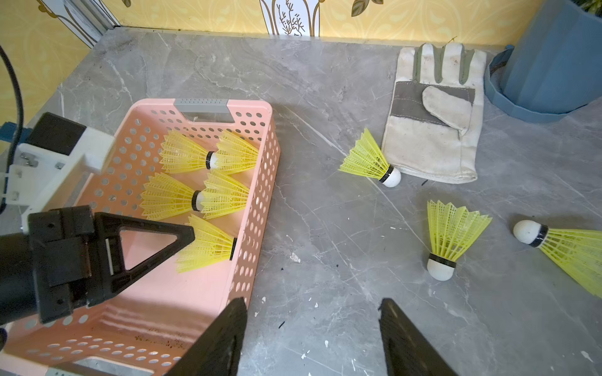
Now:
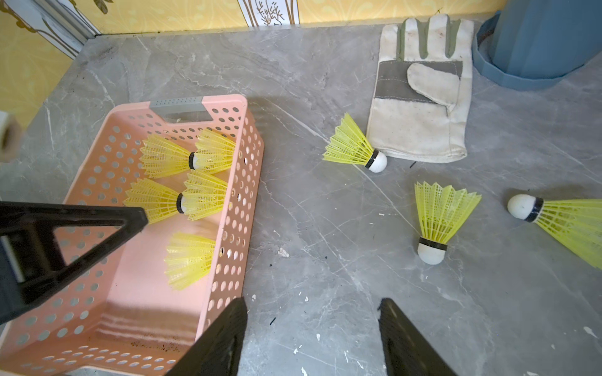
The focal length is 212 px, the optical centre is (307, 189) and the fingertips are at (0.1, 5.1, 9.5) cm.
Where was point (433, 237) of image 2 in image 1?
[443, 254]
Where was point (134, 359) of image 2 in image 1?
[140, 353]
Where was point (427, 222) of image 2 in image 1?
[439, 239]
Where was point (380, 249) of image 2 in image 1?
[390, 262]
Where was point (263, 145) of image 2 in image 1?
[279, 151]
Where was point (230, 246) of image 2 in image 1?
[247, 248]
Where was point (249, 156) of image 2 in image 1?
[268, 161]
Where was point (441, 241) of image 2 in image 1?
[451, 258]
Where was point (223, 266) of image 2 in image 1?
[239, 267]
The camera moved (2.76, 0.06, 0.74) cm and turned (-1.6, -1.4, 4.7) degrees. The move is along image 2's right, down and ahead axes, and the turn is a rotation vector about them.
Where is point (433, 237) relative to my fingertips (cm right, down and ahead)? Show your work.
Same point in image 1: (443, 254)
Lens distortion: small
Without the rotation = (443, 254) rotated by (1.6, 1.4, -4.7) degrees = (454, 237)
Disparity in x = 454 - 433 = 21 px
Pixels from centre = 454 - 307 = 147 px
Depth = (focal length * move right - pixels from centre * move ahead) / disparity = (212 * 2.76 - 147 * 0.74) / 21 = (585.12 - 108.78) / 21 = 476.34 / 21 = 22.7 cm
Right of the camera ~ 13.4 cm
Down from the camera ~ 4.8 cm
From the fingertips = (right, down, depth) - fingertips = (13.4, 4.8, 22.7) - (0.1, 5.1, 9.5) = (13.3, -0.3, 13.2) cm
Between the fingers? no
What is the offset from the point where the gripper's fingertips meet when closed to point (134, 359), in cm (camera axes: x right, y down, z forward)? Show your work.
Same point in image 1: (140, 353)
Lens distortion: small
Without the rotation = (140, 353) rotated by (1.6, 1.4, -4.7) degrees = (165, 353)
Disparity in x = 165 - 134 = 31 px
Pixels from centre = 165 - 307 = -142 px
Depth = (focal length * move right - pixels from centre * move ahead) / disparity = (212 * 2.76 - (-142) * 0.74) / 31 = (585.12 - (-105.08)) / 31 = 690.2 / 31 = 22.3 cm
Right of the camera ~ -18.3 cm
Down from the camera ~ 16.7 cm
From the fingertips = (right, down, depth) - fingertips = (-18.3, 16.7, 22.3) - (0.1, 5.1, 9.5) = (-18.4, 11.6, 12.8) cm
Between the fingers? no
